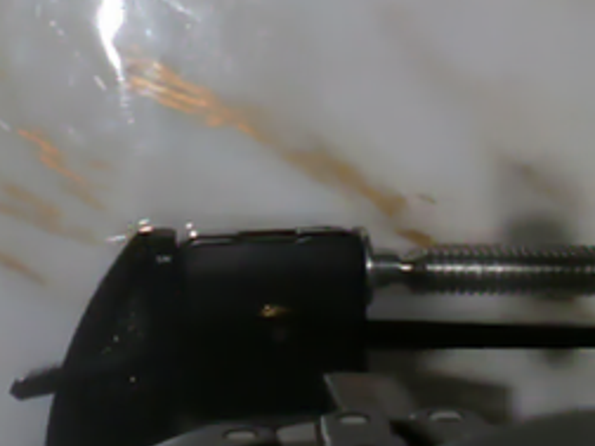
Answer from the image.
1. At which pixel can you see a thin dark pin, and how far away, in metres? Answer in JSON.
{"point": [36, 383], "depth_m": 0.32}
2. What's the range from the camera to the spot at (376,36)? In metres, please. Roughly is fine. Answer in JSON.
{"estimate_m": 0.34}
